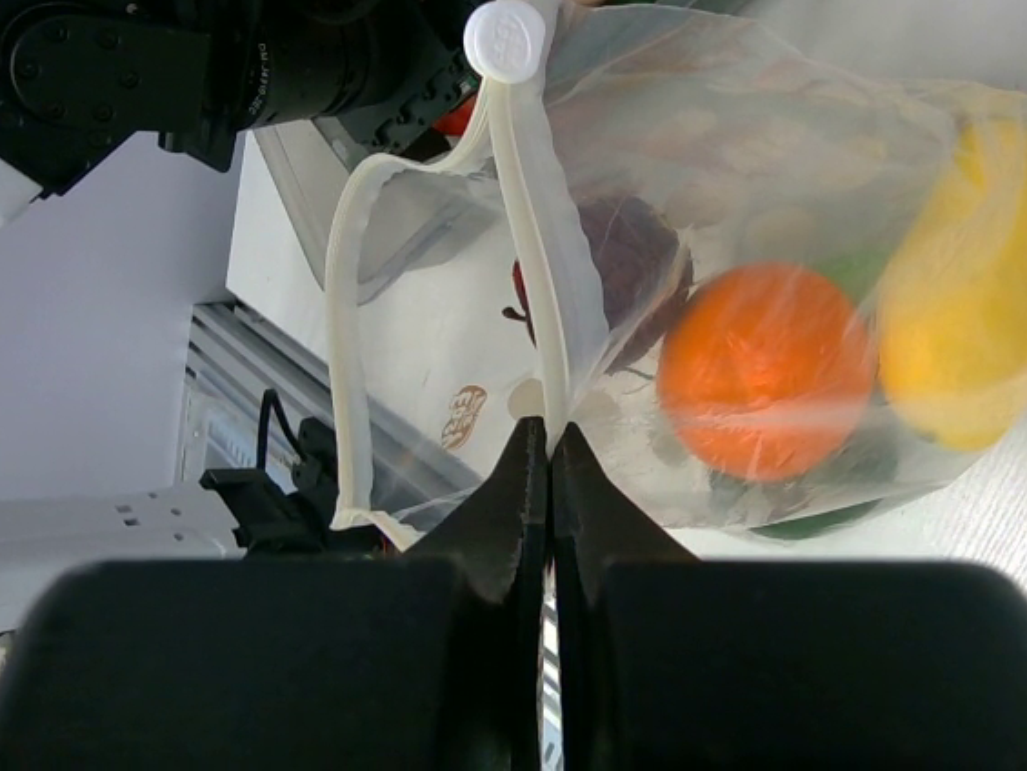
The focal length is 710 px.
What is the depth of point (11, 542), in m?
0.336
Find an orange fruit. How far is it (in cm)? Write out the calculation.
Location: (766, 360)
Edge pixels: (708, 465), (826, 279)
Span in the image = √((826 - 708)² + (465 - 279)²) = 220 px
Physical span ≈ 8.1 cm
Depth = focal length × physical span / span in the image = 710 × 8.1 / 220 = 26.1 cm
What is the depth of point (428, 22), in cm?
31.1
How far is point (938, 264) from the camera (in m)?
0.247
